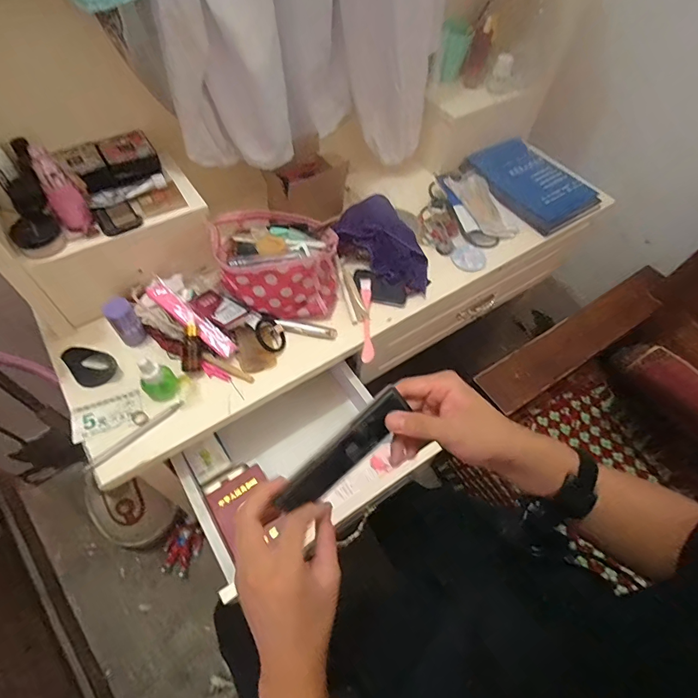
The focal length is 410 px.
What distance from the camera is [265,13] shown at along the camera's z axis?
1.692ft

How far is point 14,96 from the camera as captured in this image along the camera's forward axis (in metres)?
0.510

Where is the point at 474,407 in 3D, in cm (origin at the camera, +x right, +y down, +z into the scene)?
(11.4, 5.4, 37.9)

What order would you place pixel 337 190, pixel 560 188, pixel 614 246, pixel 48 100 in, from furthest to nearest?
pixel 614 246 → pixel 560 188 → pixel 337 190 → pixel 48 100

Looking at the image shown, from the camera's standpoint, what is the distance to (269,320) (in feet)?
2.083

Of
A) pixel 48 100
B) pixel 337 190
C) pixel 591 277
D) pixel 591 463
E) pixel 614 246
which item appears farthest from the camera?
pixel 591 277

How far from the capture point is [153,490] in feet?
3.489

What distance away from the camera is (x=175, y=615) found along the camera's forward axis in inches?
41.77

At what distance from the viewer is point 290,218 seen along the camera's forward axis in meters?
0.677

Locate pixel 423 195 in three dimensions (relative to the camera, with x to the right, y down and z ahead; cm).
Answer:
(16.1, -33.4, 89.9)

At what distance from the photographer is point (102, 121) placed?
1.912 ft

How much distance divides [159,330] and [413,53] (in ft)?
1.979

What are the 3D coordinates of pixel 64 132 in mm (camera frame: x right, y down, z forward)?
(-393, -299, 561)

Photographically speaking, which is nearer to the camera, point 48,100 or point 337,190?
point 48,100

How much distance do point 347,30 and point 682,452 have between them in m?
1.062

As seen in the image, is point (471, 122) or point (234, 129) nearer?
point (234, 129)

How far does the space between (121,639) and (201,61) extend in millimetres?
1263

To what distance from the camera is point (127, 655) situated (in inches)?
39.83

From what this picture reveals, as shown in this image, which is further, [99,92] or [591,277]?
[591,277]

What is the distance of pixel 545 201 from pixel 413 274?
356mm

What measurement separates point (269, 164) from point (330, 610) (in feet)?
2.017

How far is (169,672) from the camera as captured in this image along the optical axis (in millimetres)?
996

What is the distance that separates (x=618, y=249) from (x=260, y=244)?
1.063m
